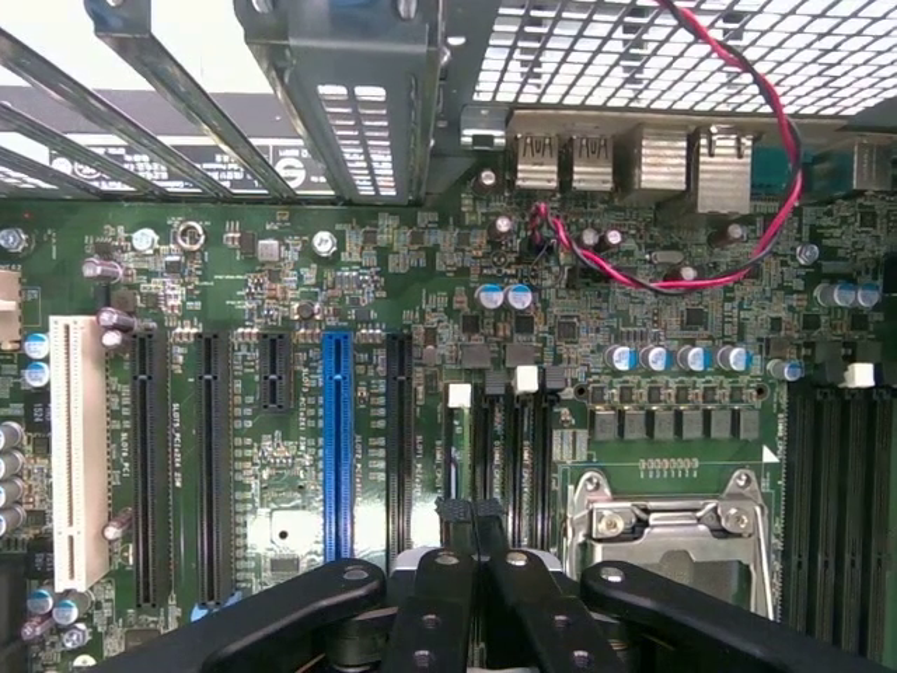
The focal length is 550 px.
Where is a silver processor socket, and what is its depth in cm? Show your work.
Location: (673, 540)
Endpoints: (565, 542), (770, 542)
Apparent size = 770 - 565 = 205 px
Actual size ~ 7.6 cm
Distance = focal length * actual size / apparent size = 550 * 7.6 / 205 = 20.4 cm
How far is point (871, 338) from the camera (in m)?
0.201
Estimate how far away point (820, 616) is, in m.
0.198
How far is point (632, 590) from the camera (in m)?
0.096
